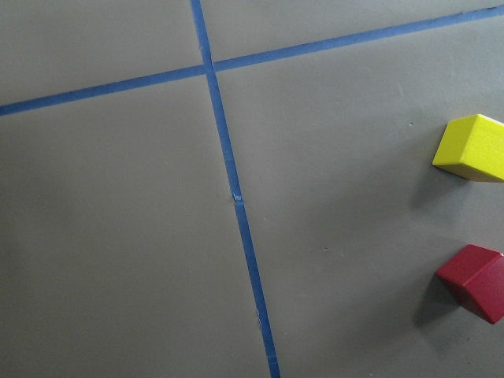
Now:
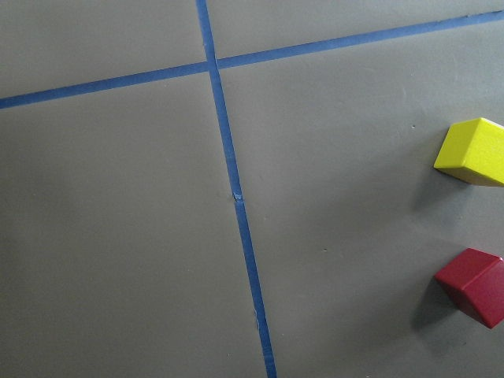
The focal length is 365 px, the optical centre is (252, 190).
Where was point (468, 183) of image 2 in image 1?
[467, 179]
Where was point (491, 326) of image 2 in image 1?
[493, 322]
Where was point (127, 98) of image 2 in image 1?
[125, 102]
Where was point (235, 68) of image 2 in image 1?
[232, 71]
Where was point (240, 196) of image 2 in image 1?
[240, 197]
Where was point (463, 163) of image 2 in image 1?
[461, 159]
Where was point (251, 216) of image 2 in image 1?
[251, 217]
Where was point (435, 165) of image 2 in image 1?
[434, 162]
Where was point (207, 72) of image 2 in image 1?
[204, 75]
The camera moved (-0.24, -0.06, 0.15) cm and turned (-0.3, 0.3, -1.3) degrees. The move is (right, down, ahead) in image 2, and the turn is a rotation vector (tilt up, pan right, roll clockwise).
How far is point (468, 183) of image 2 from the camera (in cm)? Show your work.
Match in image 1: (467, 179)
Lens distortion: small
With the camera's turn undone = (467, 179) rotated by (0.3, -0.3, 1.3) degrees = (465, 182)
Parallax in x = 465 - 468 = -3 px, too small to triangulate
Estimated depth ≈ 37.2 cm
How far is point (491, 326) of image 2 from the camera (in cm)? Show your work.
Match in image 1: (493, 322)
Lens distortion: small
With the camera's turn undone = (493, 322) rotated by (0.3, -0.3, 1.3) degrees = (487, 325)
Parallax in x = 487 - 491 = -4 px, too small to triangulate
Estimated depth ≈ 33.2 cm
